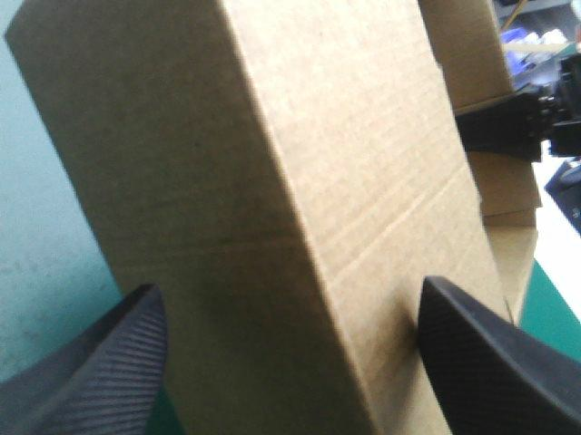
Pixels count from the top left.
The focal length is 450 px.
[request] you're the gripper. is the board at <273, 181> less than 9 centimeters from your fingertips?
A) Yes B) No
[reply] A) Yes
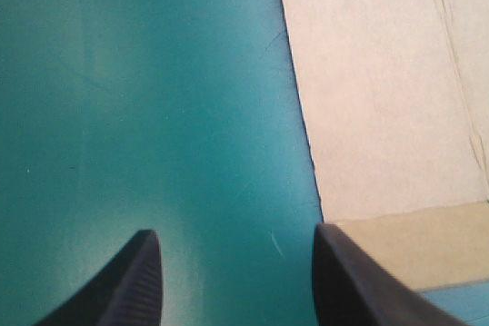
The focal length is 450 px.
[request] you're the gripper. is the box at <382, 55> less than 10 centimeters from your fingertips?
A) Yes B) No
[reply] B) No
